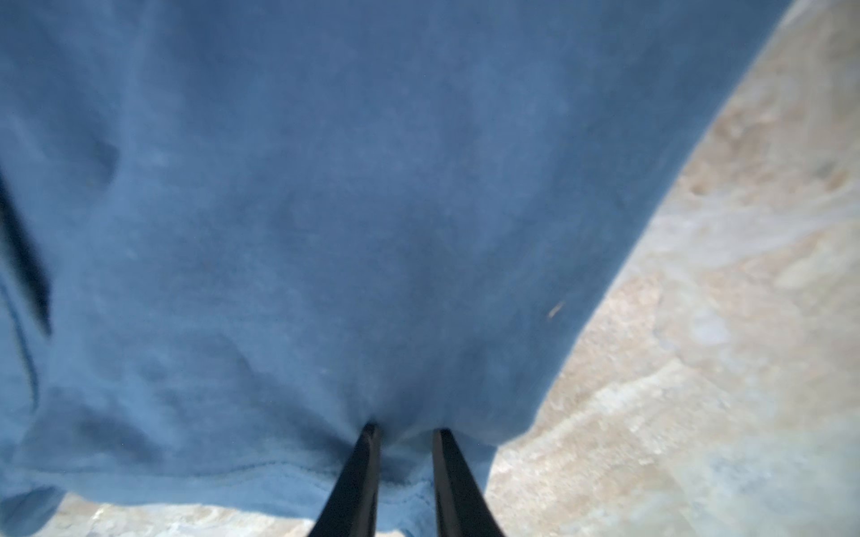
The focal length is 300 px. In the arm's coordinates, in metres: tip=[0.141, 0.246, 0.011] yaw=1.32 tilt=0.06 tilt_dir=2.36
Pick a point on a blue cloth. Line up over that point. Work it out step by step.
Blue cloth: at (318, 196)
Where the gripper would land: (416, 440)
Error right in the image ~ -0.021 m
Error up in the image ~ 0.072 m
Image right, in the arm's axes = (cos(yaw), sin(yaw)) = (cos(1.32), sin(1.32)) = (0.248, 0.969)
Image up, in the arm's axes = (-sin(yaw), cos(yaw)) = (-0.969, 0.248)
Move = error right * image right + error up * image up = -0.021 * (0.248, 0.969) + 0.072 * (-0.969, 0.248) = (-0.075, -0.002) m
New position = tip + move = (0.141, 0.246) + (-0.075, -0.002) = (0.066, 0.244) m
Length of the move = sqrt((-0.075)**2 + (-0.002)**2) = 0.075 m
Lined up already (within 0.02 m)? 0.075 >= 0.02, so no
